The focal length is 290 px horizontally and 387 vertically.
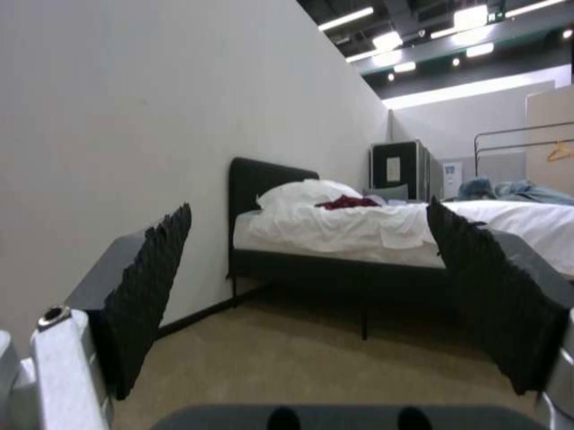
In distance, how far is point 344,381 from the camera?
124.6cm

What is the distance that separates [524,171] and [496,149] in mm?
490

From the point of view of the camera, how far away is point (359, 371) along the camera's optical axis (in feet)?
4.298

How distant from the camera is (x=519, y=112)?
4952 millimetres

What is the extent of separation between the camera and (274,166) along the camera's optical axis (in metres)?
2.506

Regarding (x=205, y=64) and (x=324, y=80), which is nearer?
(x=205, y=64)

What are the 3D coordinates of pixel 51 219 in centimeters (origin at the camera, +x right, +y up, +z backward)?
(-100.7, -2.1, -122.9)

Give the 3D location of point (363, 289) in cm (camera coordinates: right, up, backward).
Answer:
(42.0, -32.0, -162.0)

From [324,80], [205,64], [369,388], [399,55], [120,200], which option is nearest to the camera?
[369,388]

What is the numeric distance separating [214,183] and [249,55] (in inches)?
33.96

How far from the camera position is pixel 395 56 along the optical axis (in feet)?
24.376

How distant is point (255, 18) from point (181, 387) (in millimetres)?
2096

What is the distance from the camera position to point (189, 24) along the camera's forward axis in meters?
1.817

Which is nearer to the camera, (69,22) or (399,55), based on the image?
(69,22)

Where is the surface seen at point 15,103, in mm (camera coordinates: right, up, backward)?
(-1064, 320, -1131)

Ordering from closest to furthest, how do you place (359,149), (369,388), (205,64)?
(369,388)
(205,64)
(359,149)

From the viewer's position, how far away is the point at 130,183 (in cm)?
151.0

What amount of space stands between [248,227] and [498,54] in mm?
7263

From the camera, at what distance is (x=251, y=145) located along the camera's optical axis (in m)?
2.337

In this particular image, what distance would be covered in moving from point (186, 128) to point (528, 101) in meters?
5.542

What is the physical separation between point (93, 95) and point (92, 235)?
19.42 inches

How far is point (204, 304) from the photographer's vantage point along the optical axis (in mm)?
1942
